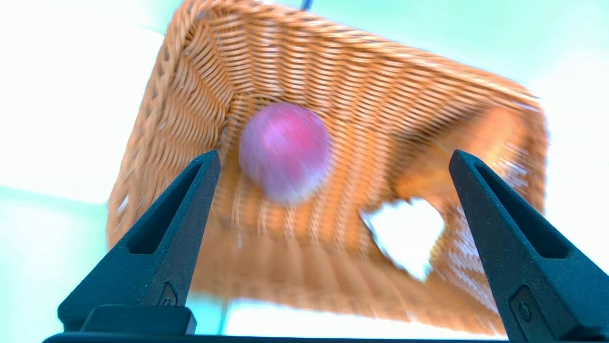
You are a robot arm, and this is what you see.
Prompt: In this photo, does the point at (433, 226) lie less than 10 centimeters from the point the shot was taken from?
Response: no

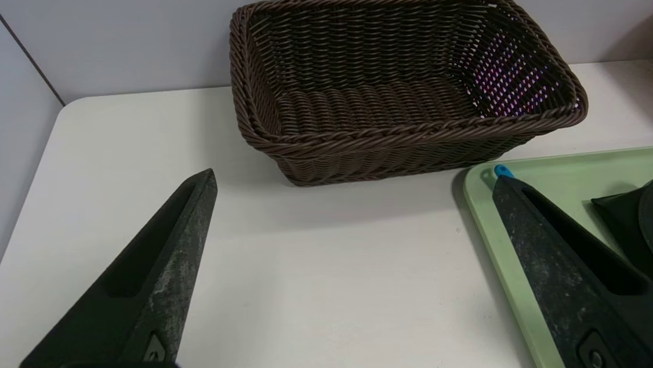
Prompt: In this photo, does the point at (203, 52) lie less than 60 centimeters from the point the shot was taken from?
Response: yes

